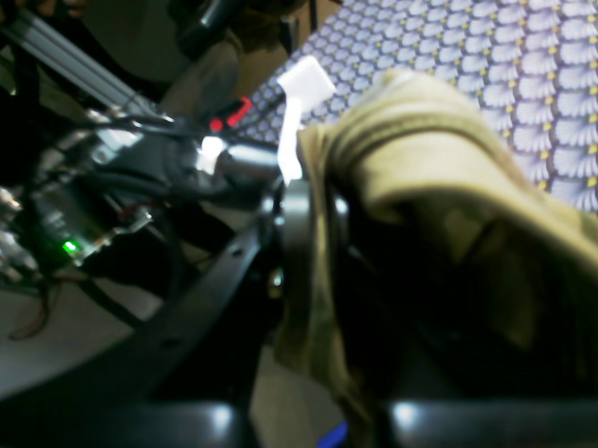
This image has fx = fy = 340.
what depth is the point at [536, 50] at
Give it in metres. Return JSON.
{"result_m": 0.297}
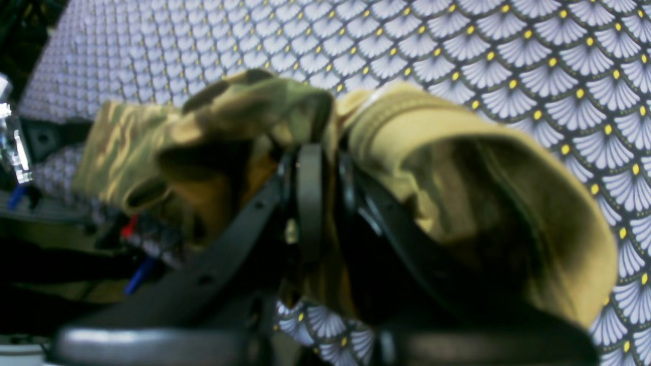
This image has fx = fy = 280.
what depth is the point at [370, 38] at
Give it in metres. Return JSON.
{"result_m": 0.260}
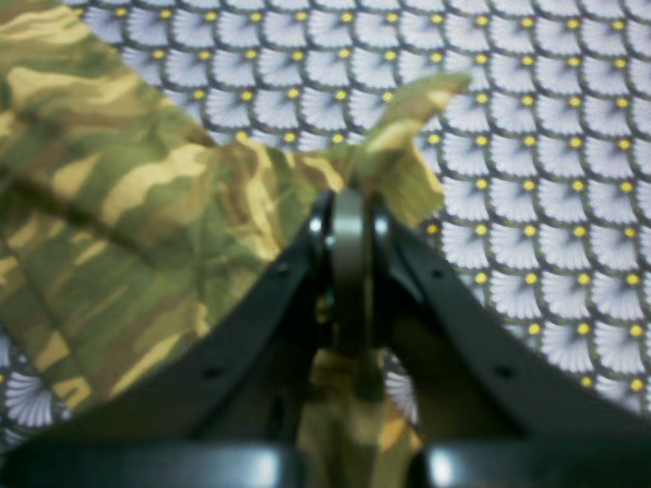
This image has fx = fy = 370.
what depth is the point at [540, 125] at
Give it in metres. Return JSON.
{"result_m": 0.210}
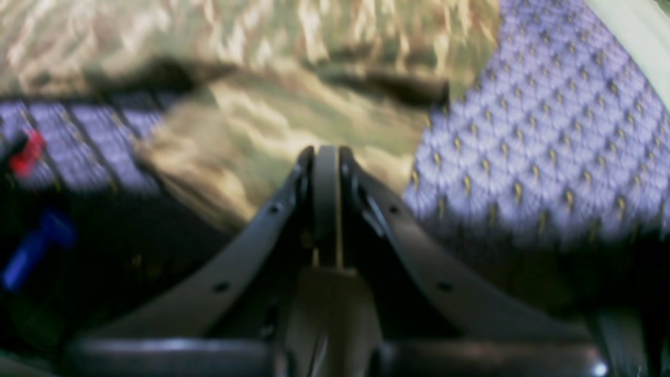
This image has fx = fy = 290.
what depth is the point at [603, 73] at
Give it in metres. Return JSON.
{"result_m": 0.314}
